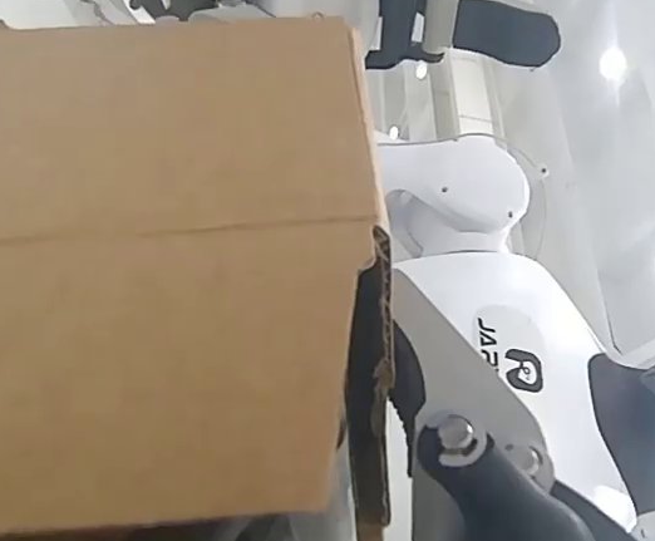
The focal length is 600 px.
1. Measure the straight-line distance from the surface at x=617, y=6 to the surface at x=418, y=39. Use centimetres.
567.7 cm
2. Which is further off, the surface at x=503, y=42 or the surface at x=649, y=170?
The surface at x=649, y=170
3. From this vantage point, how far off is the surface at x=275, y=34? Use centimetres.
12.3 cm
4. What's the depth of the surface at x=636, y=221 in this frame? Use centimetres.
466.4 cm
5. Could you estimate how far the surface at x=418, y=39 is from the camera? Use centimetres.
23.7 cm
